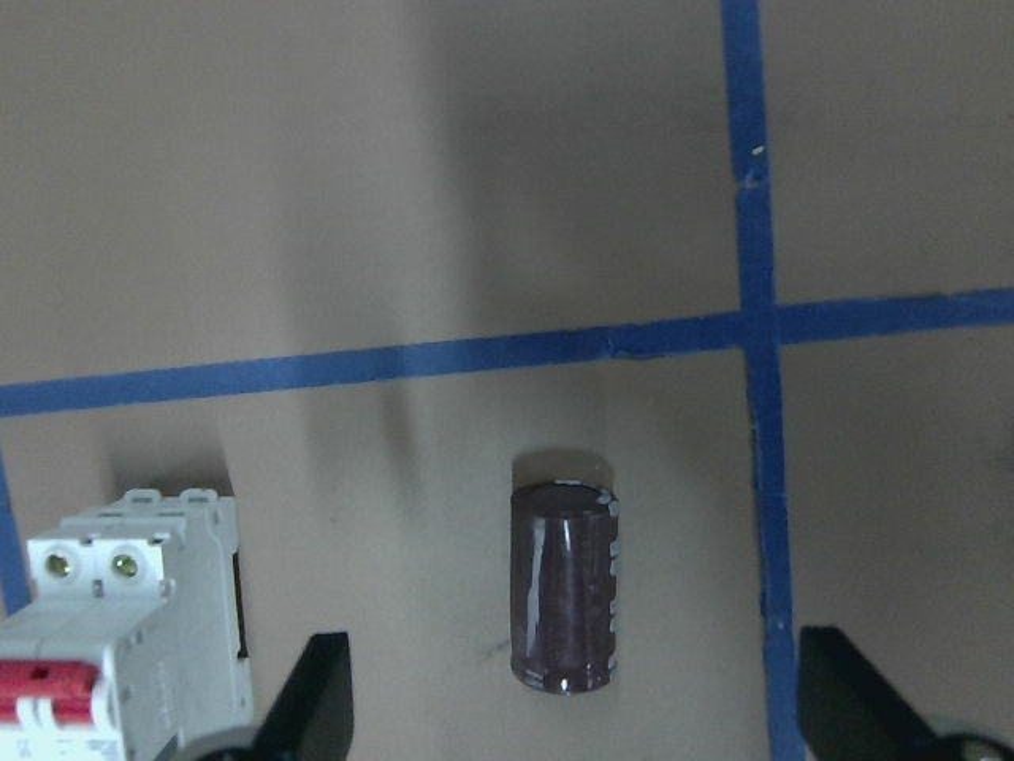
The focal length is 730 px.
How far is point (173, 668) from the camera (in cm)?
18.9
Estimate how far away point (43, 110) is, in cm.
21.3
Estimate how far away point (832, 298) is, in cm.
20.5
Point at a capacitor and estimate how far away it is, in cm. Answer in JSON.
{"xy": [564, 522], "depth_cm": 19.5}
